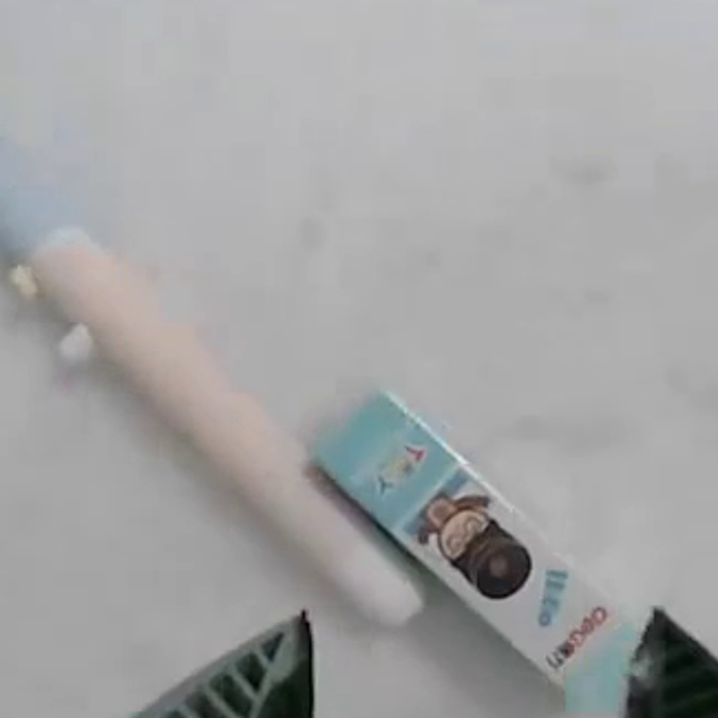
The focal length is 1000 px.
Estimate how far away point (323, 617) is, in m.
0.168
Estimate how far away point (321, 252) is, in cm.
16.7
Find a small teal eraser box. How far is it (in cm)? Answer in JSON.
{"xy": [383, 453], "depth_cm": 15.7}
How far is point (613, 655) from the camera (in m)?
0.158
